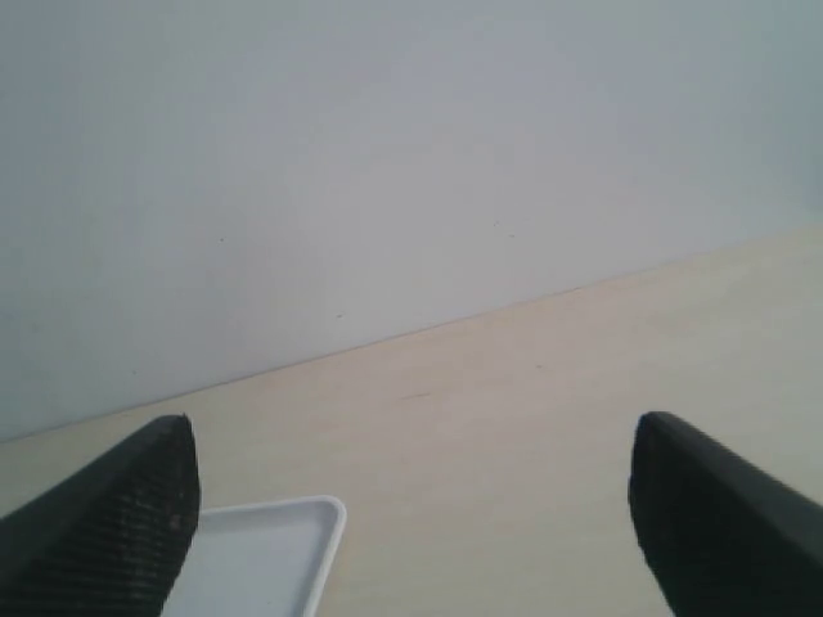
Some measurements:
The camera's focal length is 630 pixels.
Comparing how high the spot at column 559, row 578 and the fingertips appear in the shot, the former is lower.
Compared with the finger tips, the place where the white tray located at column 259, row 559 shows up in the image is lower.
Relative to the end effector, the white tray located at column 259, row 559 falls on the left.
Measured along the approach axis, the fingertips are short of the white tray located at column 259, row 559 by 0.25m.
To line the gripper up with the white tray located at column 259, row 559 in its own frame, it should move 0.10m left and 0.27m down.
